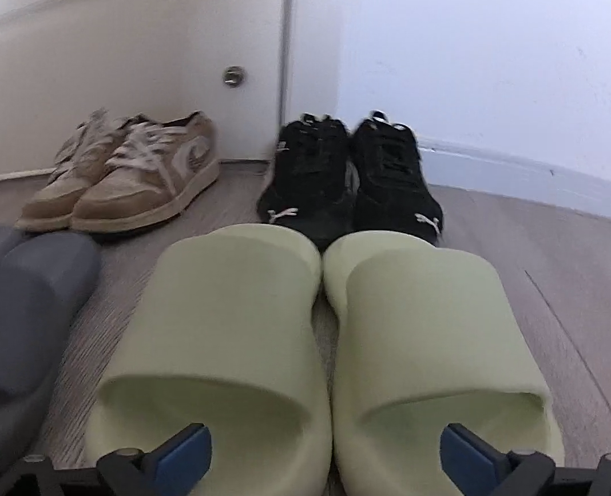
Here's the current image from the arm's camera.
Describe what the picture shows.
Pale green slides sit on a wood-look floor in front of black Puma shoes and tan sneakers, with grey slides at the left edge and a white door and wall behind.
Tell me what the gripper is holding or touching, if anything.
The gripper doesn't appear to be holding anything.
What distance is the wall at [527, 28] from the camera at, in centimetres? Tell me briefly.
Approximately 48.8 cm.
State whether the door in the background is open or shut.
It looks shut.
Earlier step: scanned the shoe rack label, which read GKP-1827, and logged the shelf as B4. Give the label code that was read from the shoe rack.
The shoe rack label read GKP-1827.
What is the depth value of point [373, 216], in centimetres? Tell me briefly.
Estimated at 38.1 cm.
how far the wall at [527, 28] from point [74, 375]
(Unit: centimetres) Tell me briefly.
~64.8 cm
